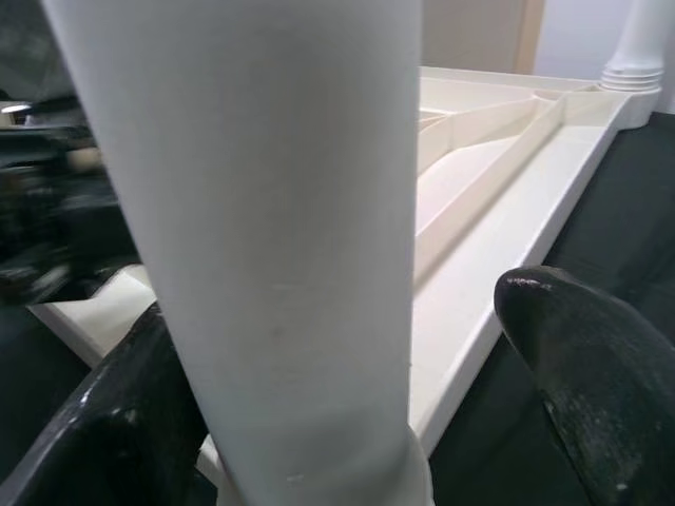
Q1. How far is the spot at pixel (330,449) away from the spot at pixel (656,346)? In inches, please. Roughly is fine. Just the number.
A1. 2

Q2. Say the depth of the spot at pixel (357,196). In inches, please. Roughly is fine. Just the number.
A2. 2

Q3. In this photo, does the spot at pixel (330,449) lie less than 1.2 inches from the point the shot was taken from? Answer yes or no.
A3. no

Q4. What distance is there between the spot at pixel (619,353) and the spot at pixel (91,385)? In inches, please. Roughly is fine. Just the number.
A4. 3

Q5. Check whether the distance from the camera to the spot at pixel (656,346) exceeds 1 inch. Answer yes or no.
A5. yes

